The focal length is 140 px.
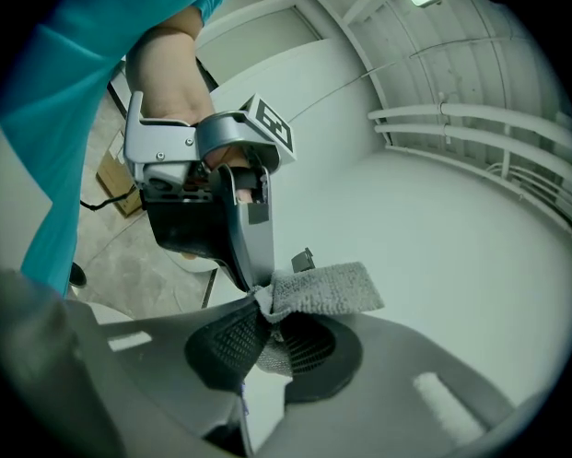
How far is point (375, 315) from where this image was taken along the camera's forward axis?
483 millimetres

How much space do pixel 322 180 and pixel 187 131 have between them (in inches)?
68.97

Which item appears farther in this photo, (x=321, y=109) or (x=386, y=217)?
(x=321, y=109)

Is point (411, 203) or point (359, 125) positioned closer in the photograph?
point (411, 203)

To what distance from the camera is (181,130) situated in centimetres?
8.5

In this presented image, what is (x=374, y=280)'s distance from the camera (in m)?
0.596

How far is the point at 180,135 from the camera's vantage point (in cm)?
8.5

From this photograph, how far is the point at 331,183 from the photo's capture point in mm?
1505

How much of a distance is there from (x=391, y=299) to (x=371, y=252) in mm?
283

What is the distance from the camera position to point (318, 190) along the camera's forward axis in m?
1.539

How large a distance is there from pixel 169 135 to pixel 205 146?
0.034 metres

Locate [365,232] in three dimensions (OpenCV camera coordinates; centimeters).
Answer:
(51.1, 2.5, 82.6)

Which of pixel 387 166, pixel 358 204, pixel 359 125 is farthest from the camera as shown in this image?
pixel 359 125

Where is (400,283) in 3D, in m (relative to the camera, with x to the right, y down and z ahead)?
(0.528, 0.252, 0.514)

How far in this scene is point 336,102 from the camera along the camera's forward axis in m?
1.202

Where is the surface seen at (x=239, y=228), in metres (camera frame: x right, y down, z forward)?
(-0.037, -0.001, 0.105)

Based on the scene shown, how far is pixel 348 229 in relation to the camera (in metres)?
0.918

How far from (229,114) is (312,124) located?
1.663 metres

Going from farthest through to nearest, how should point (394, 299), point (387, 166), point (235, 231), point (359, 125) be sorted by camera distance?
point (359, 125) > point (387, 166) > point (394, 299) > point (235, 231)

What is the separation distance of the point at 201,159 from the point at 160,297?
1.234 meters

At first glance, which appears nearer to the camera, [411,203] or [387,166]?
[411,203]

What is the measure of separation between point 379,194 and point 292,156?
1.161 meters

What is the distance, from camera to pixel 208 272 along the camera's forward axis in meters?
1.355
